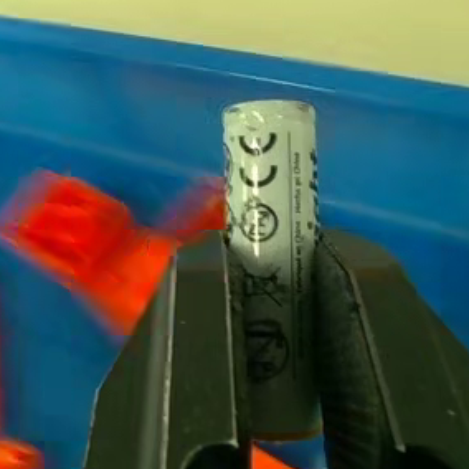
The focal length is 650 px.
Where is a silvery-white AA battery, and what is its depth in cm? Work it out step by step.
Position in the image: (270, 136)
Opposite edges: (268, 101), (279, 439)
Apparent span = √((279 - 268)² + (439 - 101)²) = 338 px
Physical span ≈ 4.5 cm
Distance = focal length × physical span / apparent span = 650 × 4.5 / 338 = 8.7 cm
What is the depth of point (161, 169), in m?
0.222
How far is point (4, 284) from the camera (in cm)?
22.0
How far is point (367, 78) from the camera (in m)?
0.164
